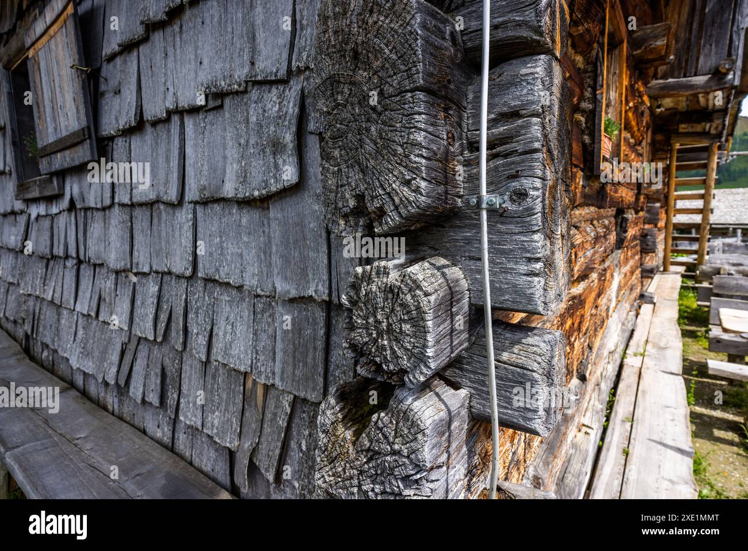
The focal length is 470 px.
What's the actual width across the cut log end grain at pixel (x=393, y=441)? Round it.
19 cm
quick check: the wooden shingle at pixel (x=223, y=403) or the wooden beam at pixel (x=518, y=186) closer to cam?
The wooden beam
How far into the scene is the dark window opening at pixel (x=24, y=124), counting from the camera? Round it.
172 cm
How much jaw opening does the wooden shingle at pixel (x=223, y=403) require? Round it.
8 cm
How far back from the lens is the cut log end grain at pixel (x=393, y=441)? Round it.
56 cm
